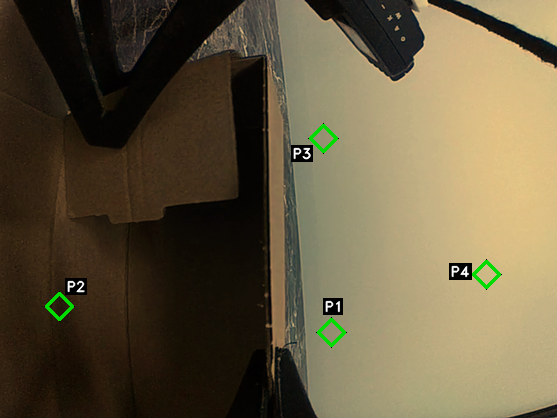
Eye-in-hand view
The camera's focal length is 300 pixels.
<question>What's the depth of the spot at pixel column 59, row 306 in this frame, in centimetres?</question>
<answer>Maybe 10.4 centimeters.</answer>
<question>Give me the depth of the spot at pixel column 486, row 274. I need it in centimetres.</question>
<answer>About 51.8 centimeters from the camera.</answer>
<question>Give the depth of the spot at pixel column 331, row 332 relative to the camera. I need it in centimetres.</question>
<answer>Around 62.4 centimeters.</answer>
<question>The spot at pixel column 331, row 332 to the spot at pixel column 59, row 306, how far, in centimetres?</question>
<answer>Just about 61.4 centimeters.</answer>
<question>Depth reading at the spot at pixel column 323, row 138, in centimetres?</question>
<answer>Depth: 60.1 centimeters.</answer>
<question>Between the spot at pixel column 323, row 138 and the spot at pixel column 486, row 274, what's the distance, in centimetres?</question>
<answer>It's about 46.6 centimeters.</answer>
